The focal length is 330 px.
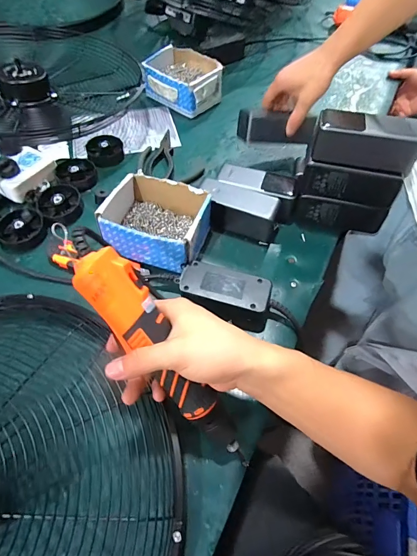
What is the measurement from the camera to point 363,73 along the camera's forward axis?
809 millimetres

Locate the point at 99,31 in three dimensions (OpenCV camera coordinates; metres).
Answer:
(-0.289, -0.652, 0.875)

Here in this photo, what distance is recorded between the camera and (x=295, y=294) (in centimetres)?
46.3

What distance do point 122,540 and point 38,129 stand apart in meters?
0.643

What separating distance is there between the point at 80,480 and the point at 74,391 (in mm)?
94

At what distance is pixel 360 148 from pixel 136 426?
443mm

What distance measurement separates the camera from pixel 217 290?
431 millimetres

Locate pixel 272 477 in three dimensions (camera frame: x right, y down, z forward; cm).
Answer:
(9.4, 29.3, 48.6)

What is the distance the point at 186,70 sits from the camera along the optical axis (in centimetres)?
73.9

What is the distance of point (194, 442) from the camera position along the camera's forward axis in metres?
0.363

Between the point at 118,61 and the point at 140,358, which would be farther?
the point at 118,61

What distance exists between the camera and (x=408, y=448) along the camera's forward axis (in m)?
0.300

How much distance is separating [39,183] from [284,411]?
0.507 meters

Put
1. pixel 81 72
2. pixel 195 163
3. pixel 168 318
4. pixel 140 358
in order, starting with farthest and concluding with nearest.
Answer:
1. pixel 81 72
2. pixel 195 163
3. pixel 168 318
4. pixel 140 358

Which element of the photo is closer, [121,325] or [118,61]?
[121,325]

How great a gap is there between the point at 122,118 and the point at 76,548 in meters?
0.699

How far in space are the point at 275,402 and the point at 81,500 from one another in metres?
0.222

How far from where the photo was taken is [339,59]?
0.499 meters

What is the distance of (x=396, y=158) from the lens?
0.433 metres

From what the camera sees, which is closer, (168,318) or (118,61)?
(168,318)

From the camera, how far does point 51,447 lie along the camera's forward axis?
0.360m

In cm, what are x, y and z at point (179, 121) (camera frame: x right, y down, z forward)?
(-6.1, -32.8, 69.4)

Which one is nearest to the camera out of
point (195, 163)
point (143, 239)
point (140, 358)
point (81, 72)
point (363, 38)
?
point (140, 358)
